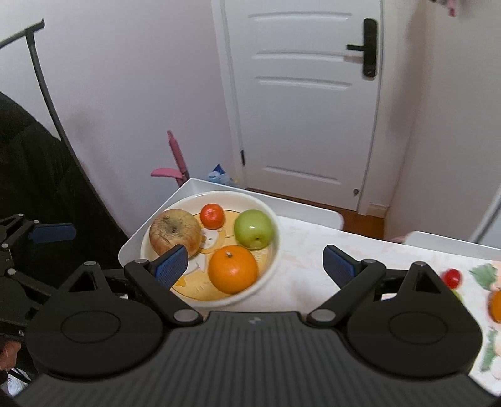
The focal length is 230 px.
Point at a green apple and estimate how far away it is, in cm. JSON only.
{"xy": [254, 231], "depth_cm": 29.8}
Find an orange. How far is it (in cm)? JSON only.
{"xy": [234, 270], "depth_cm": 24.9}
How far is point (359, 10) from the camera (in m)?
0.69
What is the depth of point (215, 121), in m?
1.24
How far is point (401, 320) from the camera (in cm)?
4.8
